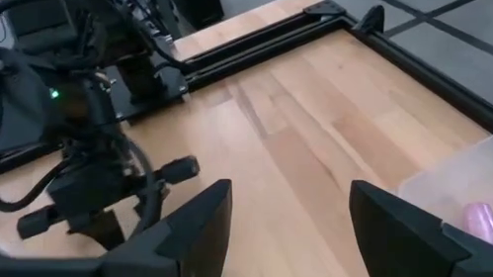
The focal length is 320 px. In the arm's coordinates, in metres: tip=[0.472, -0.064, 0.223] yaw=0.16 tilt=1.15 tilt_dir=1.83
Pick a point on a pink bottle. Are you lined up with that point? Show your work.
Pink bottle: pixel (485, 219)
Where the gripper would land if lowered vertically: below the image
Error right in the image ≈ 0.165 m
Error up in the image ≈ 0.106 m
Image right, in the arm's axes = (cos(yaw), sin(yaw)) = (cos(0.16), sin(0.16)) = (0.987, 0.159)
Image up, in the arm's axes = (-sin(yaw), cos(yaw)) = (-0.159, 0.987)
Move = error right × image right + error up × image up = 0.165 × (0.987, 0.159) + 0.106 × (-0.159, 0.987) = (0.146, 0.131) m
Target = tip + move = (0.472, -0.064) + (0.146, 0.131) = (0.618, 0.067) m
Distance to move = √(0.146² + 0.131²) = 0.196 m
Lined up (within 0.02 m)? 0.196 ≥ 0.02, so no
